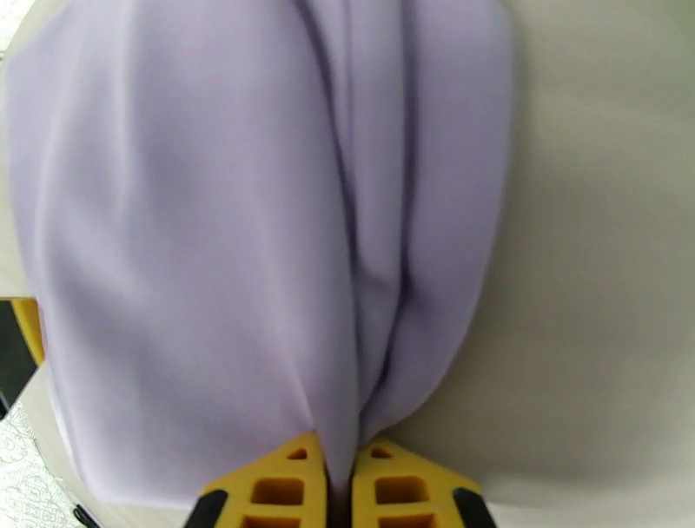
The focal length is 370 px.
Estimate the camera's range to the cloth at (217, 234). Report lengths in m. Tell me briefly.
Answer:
The camera is separated from the cloth at (217, 234) by 0.09 metres.
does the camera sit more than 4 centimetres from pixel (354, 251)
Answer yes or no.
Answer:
yes
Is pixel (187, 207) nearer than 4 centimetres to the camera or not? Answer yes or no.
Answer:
no
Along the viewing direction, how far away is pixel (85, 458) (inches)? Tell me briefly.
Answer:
From the viewpoint of this photo, pixel (85, 458) is 7 inches away.
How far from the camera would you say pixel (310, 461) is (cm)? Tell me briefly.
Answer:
The camera sees pixel (310, 461) at a depth of 7 centimetres.
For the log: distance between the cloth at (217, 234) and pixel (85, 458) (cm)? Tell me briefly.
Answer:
Going straight from the cloth at (217, 234) to pixel (85, 458) covers 21 centimetres.
